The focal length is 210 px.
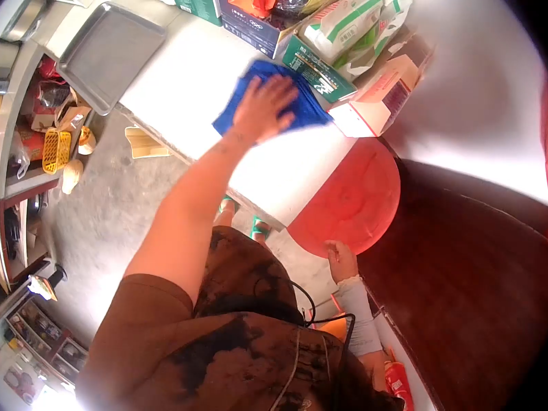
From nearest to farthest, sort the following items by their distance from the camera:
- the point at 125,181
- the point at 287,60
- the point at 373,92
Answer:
the point at 373,92, the point at 287,60, the point at 125,181

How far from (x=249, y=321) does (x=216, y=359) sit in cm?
7.5

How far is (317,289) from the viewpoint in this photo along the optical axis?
1.400 metres

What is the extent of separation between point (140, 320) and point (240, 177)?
0.398m

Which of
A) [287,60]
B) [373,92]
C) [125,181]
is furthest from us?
[125,181]

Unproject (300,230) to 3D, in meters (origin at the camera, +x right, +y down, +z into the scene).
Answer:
(0.101, 0.095, 0.781)

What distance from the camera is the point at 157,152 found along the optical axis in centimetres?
105.7

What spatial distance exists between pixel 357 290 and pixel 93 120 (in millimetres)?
1606

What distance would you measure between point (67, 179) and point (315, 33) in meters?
1.608

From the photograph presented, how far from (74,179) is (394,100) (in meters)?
1.680

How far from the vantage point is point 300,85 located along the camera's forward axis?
1.455 feet

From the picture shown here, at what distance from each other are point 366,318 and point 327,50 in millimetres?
566

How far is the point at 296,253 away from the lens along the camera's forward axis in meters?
1.353

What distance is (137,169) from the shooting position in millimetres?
1073

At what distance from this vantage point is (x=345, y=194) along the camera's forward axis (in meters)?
0.773

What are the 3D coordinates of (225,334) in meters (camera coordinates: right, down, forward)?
(-0.050, 0.140, 0.194)

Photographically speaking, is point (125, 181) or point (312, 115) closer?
point (312, 115)

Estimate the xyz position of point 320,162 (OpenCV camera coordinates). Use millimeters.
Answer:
(115, -106, 505)

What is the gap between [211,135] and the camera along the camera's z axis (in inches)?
18.41

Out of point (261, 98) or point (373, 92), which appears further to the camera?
point (261, 98)

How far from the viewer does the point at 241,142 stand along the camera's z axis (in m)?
0.396

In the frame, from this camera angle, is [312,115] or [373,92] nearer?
[373,92]

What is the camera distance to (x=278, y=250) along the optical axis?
1346 millimetres
